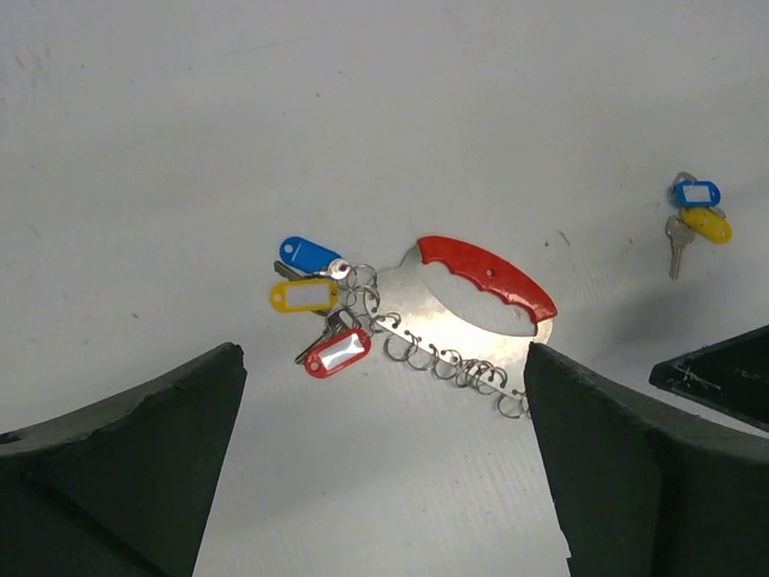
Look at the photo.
Rotate the picture so its right edge becomes the top. Is the curved red plastic strip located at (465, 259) now above or below the red-tagged key located at (338, 354)? above
To give the yellow tag located at (314, 293) more sideways clearance from the curved red plastic strip, which way should the yellow tag located at (314, 293) be slid in the image, left or right? left
If the silver key located at (679, 233) must leave the photo by the nearest side, which way does it travel, left or right? right
Which way would a fan aimed from the yellow tag located at (314, 293) at the silver key located at (679, 233) push the air, right or left as seen by the camera? right
